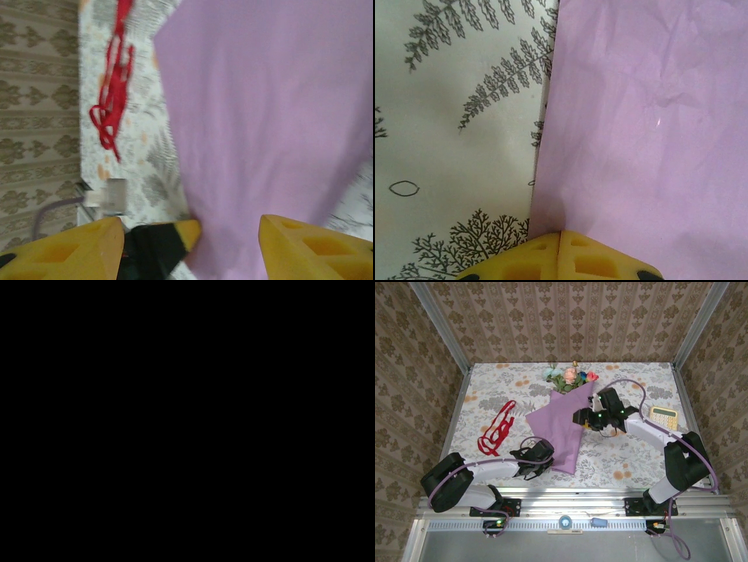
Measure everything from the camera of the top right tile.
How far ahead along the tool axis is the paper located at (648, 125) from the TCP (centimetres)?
Looks like 2.4 centimetres.
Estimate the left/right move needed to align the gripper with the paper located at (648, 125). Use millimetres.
Around 36 millimetres to the right.
